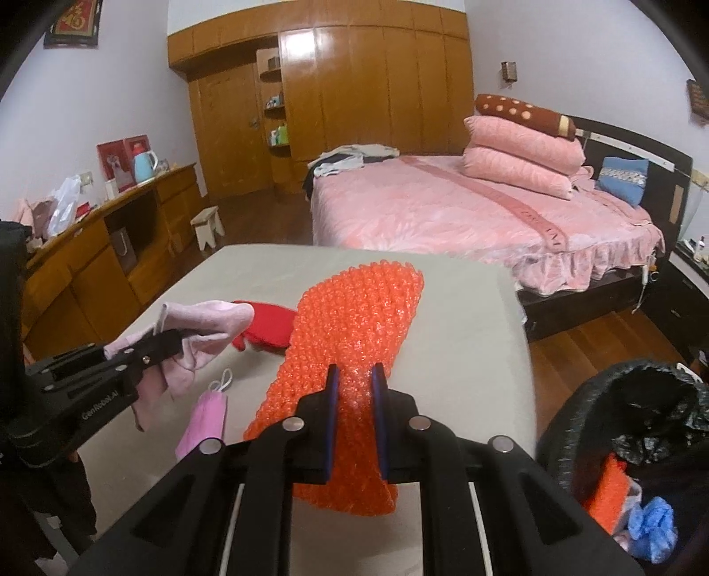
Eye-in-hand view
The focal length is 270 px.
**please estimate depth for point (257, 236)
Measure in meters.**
2.02

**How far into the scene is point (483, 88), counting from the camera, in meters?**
2.28

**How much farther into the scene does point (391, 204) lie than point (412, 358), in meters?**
0.56

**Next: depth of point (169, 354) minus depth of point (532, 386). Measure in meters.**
-0.09

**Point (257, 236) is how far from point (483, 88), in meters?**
3.16

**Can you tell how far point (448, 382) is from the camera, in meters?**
0.25

